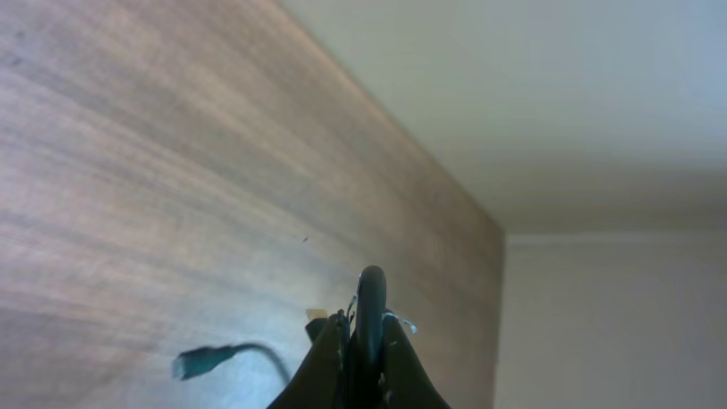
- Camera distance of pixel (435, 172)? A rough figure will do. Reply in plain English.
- The distance between the camera and pixel (435, 172) comes out to 71 centimeters.
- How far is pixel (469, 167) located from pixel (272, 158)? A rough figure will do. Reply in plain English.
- A straight line from pixel (469, 167) to pixel (272, 158) would be 42 centimeters long.
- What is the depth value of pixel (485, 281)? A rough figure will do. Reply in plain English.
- The distance from the camera to pixel (485, 281) is 83 centimeters.
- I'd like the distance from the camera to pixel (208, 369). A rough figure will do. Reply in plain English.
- The depth of pixel (208, 369) is 34 centimeters.
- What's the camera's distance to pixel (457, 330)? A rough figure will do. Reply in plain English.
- By my estimate, pixel (457, 330) is 71 centimeters from the camera.
